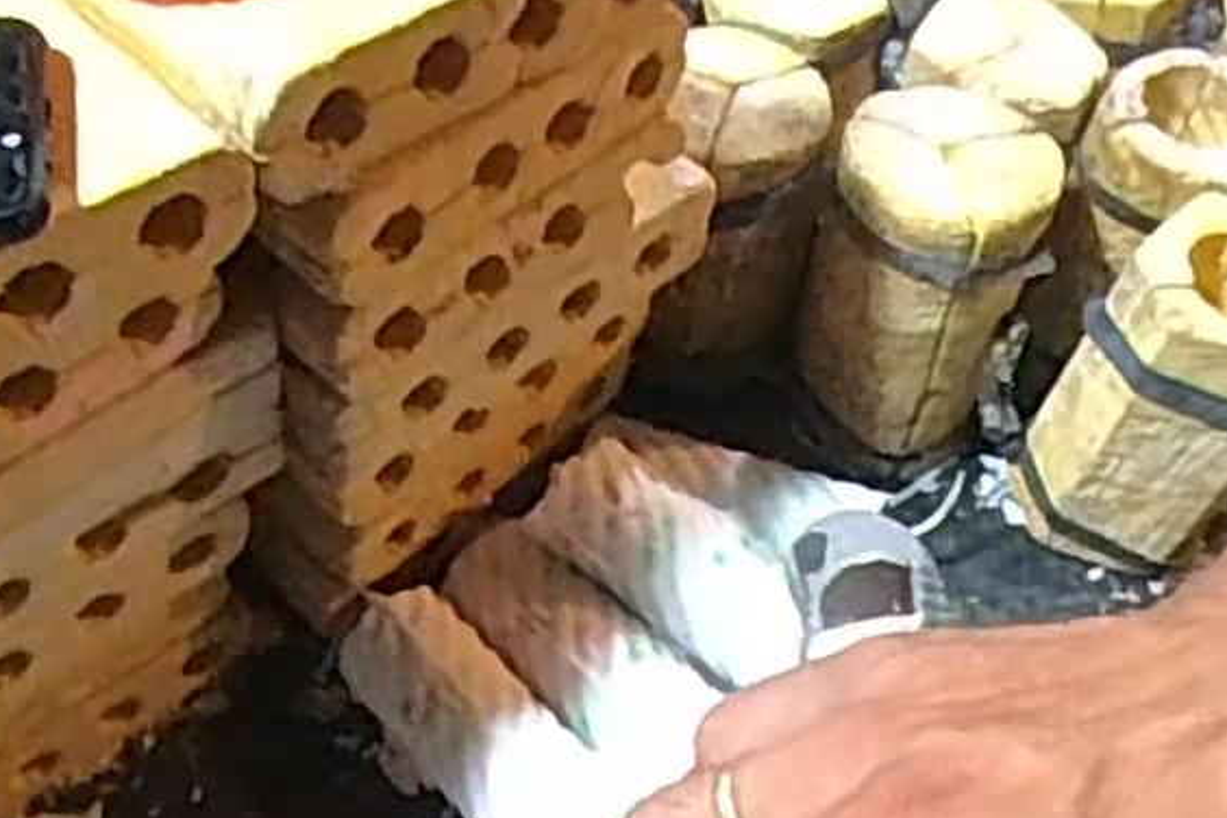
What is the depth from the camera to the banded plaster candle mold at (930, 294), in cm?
65.9
